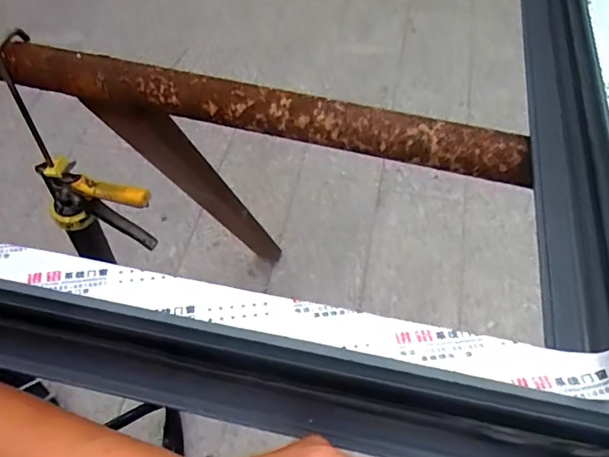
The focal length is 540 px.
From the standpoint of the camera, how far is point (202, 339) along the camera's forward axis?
295 millimetres

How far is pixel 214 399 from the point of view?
32.9cm

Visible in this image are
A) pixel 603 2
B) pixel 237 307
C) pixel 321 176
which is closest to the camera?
pixel 237 307

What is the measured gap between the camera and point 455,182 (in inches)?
71.60

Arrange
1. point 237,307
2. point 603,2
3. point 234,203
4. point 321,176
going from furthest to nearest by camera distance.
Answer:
point 321,176
point 234,203
point 603,2
point 237,307

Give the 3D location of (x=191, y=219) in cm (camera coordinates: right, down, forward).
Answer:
(-39.1, -3.2, 182.0)

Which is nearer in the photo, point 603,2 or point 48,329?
point 48,329

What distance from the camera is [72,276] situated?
0.997ft

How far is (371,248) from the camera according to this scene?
1820 mm

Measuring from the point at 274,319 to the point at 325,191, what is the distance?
1531mm

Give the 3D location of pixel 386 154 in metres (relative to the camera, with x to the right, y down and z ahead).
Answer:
(0.080, -0.072, 0.540)

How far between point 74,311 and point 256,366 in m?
0.111

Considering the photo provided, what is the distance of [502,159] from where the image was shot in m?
0.519

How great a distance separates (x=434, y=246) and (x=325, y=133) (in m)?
1.314

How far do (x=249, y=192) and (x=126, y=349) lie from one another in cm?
149.4

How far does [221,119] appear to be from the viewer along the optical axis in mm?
558

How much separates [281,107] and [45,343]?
32.2 cm

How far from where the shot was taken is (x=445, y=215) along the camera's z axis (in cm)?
174.3

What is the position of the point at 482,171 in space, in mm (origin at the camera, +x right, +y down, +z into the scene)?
(169, -54, 532)

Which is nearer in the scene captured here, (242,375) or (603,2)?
(242,375)

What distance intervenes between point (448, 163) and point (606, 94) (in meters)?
0.145

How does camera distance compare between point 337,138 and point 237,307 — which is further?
point 337,138

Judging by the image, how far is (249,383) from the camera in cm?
31.5
